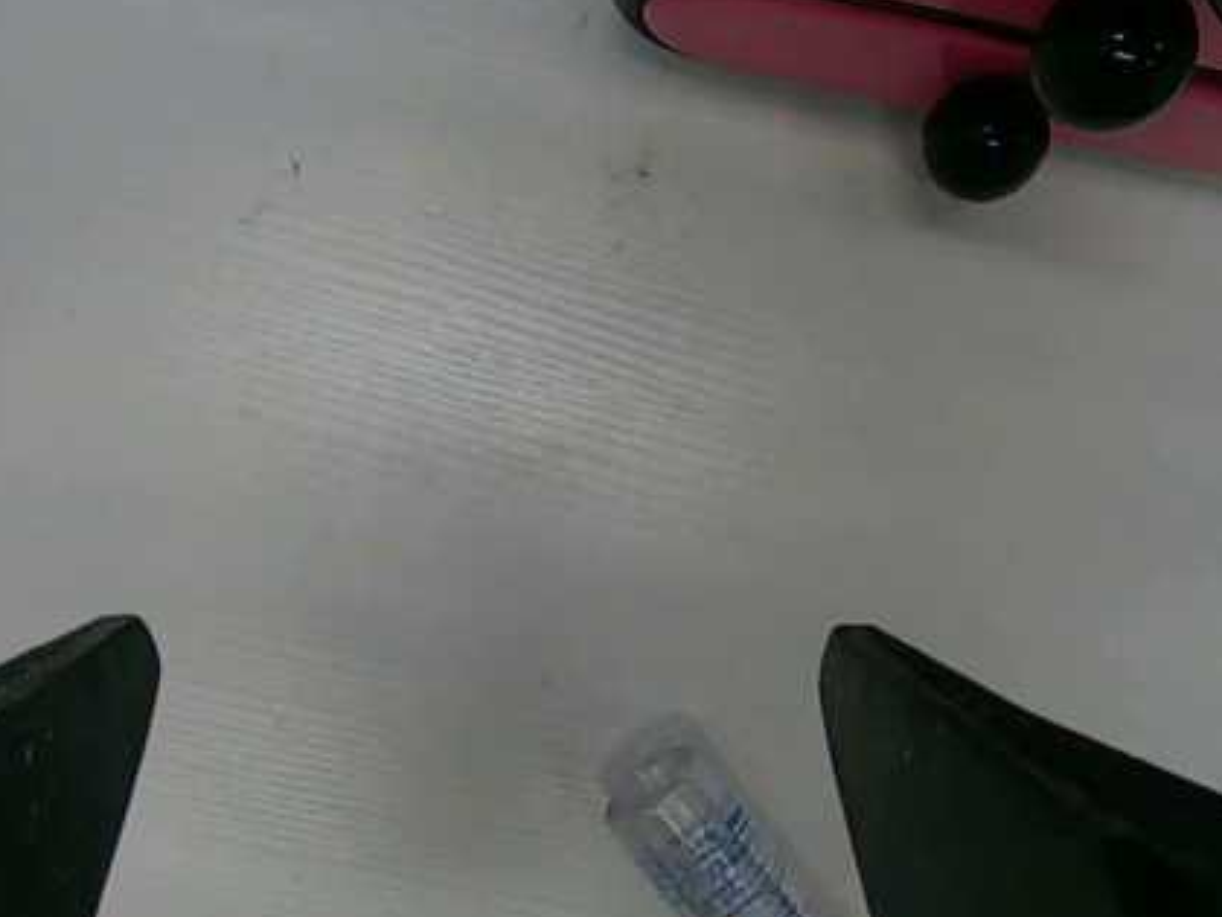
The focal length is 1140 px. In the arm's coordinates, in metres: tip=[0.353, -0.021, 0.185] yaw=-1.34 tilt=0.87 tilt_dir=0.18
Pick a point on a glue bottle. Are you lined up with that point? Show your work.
Glue bottle: pixel (740, 898)
Where the gripper would land if lowered vertically: (474, 566)
Offset right in the image ≈ 0.069 m
Offset up in the image ≈ -0.085 m
Image right, in the arm's axes = (cos(yaw), sin(yaw)) = (cos(-1.34), sin(-1.34)) = (0.229, -0.973)
Image up, in the arm's axes = (-sin(yaw), cos(yaw)) = (0.973, 0.229)
Move = offset right * image right + offset up * image up = 0.069 * (0.229, -0.973) + (-0.085) * (0.973, 0.229) = (-0.067, -0.087) m
Target = tip + move = (0.353, -0.021) + (-0.067, -0.087) = (0.286, -0.108) m
Distance to move = sqrt((-0.067)^2 + (-0.087)^2) = 0.110 m
Lined up (within 0.02 m)? 0.110 >= 0.02, so no
